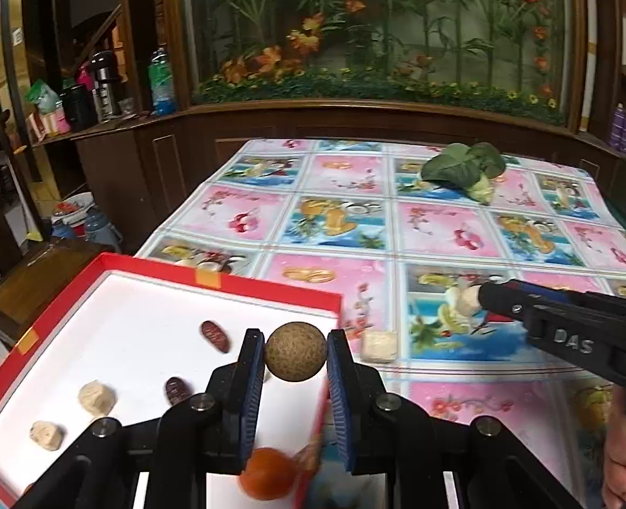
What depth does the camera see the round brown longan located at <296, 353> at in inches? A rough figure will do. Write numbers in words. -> four inches
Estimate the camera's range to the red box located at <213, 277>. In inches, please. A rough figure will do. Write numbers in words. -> eleven inches
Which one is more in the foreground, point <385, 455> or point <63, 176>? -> point <385, 455>
